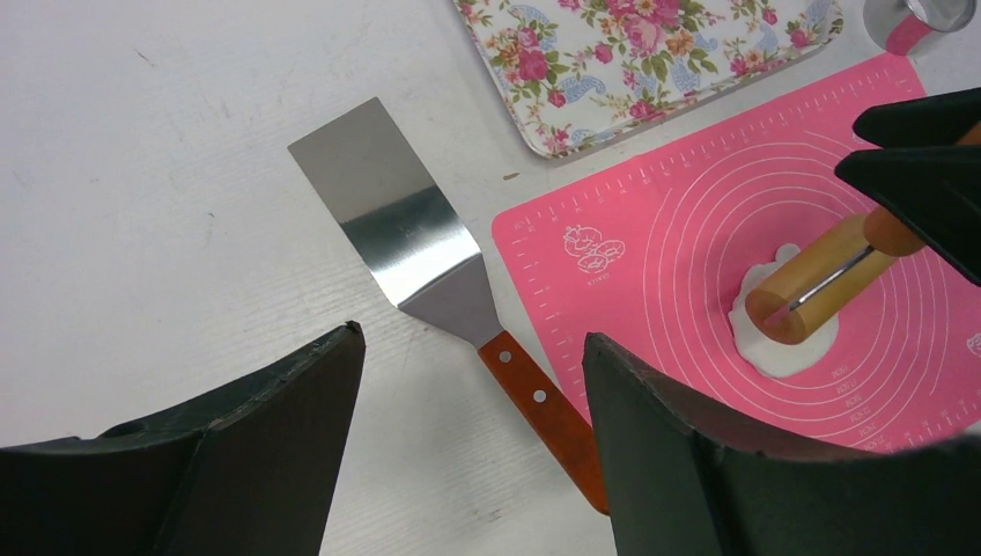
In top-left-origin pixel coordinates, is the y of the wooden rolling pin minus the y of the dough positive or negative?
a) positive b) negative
b) negative

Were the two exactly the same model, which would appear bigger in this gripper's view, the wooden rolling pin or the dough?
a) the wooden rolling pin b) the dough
a) the wooden rolling pin

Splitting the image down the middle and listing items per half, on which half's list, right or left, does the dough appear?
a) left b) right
b) right

